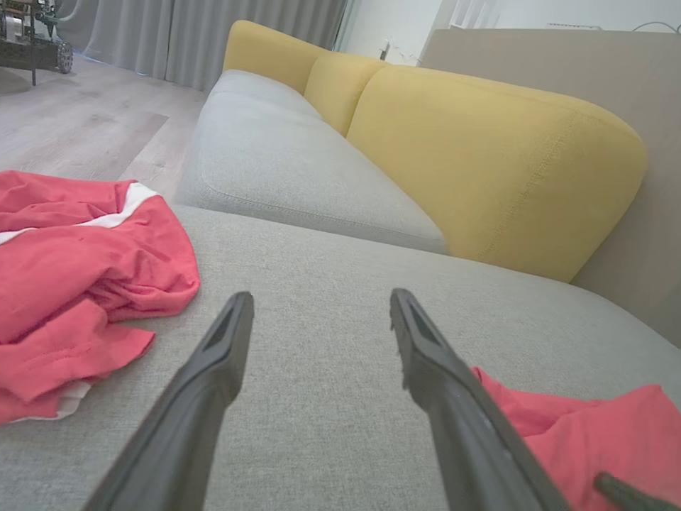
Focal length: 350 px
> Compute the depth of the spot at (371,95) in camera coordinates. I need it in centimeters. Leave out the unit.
146.4
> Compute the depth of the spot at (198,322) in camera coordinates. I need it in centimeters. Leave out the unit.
24.1
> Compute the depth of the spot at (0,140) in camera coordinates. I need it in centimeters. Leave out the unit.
113.7
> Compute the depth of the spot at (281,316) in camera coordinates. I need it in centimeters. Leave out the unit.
27.6
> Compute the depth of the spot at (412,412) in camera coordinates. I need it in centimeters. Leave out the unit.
23.8
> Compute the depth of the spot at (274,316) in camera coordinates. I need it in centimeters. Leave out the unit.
27.3
